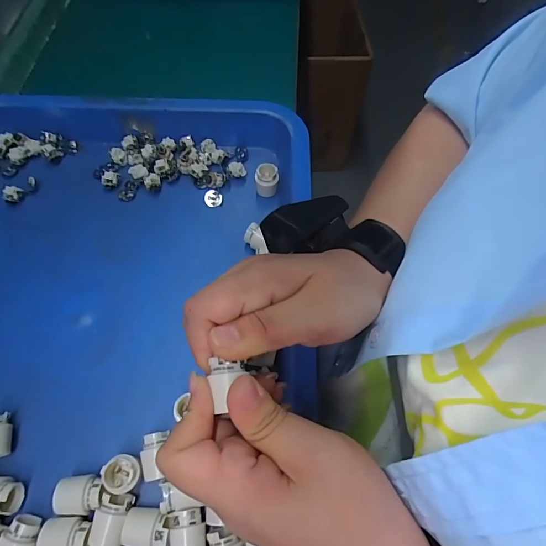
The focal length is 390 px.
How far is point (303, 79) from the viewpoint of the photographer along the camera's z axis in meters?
1.035

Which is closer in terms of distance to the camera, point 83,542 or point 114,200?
point 83,542

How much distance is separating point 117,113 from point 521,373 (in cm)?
38.1

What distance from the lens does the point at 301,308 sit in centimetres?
18.9

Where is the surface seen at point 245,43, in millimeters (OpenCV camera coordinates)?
(-40, -332, 562)

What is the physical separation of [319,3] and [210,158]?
1212 mm

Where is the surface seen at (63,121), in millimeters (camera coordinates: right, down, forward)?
(-204, -148, 377)

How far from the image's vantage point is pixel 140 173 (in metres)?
0.358

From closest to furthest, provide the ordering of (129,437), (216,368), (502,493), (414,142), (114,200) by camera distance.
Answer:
(502,493) → (216,368) → (129,437) → (414,142) → (114,200)

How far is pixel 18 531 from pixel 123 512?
5.8 cm

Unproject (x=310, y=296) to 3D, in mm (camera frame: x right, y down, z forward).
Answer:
(19, 12, 191)

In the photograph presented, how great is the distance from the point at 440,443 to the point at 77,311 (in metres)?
0.265

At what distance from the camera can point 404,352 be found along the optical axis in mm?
186

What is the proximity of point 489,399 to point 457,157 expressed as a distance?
7.74 inches

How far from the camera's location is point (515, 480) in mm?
135

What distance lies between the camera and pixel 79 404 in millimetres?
270

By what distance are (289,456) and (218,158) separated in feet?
0.943

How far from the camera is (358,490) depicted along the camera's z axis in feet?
0.537

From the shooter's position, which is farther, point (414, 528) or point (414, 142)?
point (414, 142)

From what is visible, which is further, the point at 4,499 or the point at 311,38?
the point at 311,38

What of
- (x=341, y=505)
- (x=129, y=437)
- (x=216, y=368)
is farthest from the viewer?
(x=129, y=437)

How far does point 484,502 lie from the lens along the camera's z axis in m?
0.141

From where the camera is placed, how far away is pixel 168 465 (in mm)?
163
